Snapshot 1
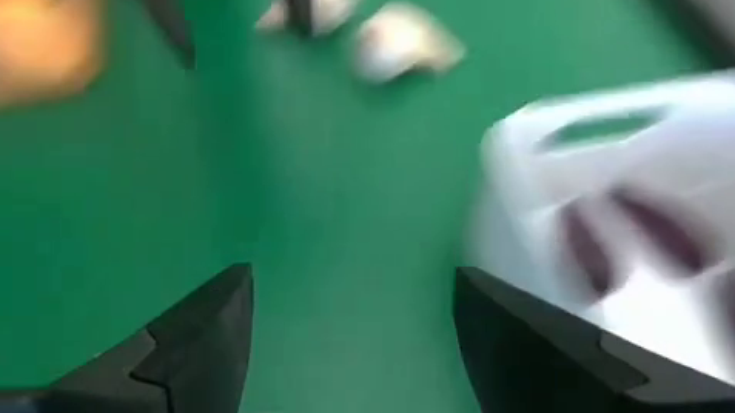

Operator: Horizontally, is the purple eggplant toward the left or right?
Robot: Right.
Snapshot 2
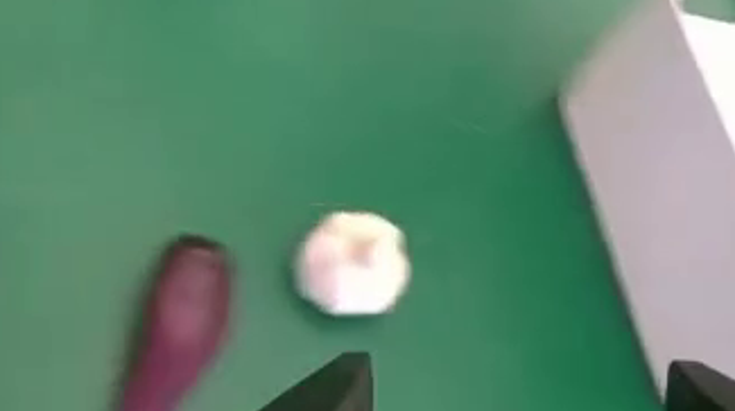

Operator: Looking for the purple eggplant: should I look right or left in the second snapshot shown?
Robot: Left.
